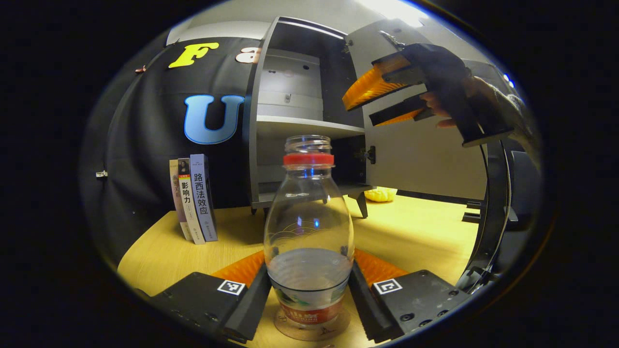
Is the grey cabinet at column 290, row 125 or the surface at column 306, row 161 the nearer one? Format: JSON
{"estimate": "surface at column 306, row 161"}

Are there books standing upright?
Yes, a few books are standing upright on the table.

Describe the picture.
A fisheye view shows a gripper around a clear plastic bottle on a light wooden table, with books, an open cabinet, colourful letters on a dark cloth and a second gripper in the background.

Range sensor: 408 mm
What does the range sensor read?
The range sensor reads 408 mm.

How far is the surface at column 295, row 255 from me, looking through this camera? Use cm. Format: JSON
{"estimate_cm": 8.4}

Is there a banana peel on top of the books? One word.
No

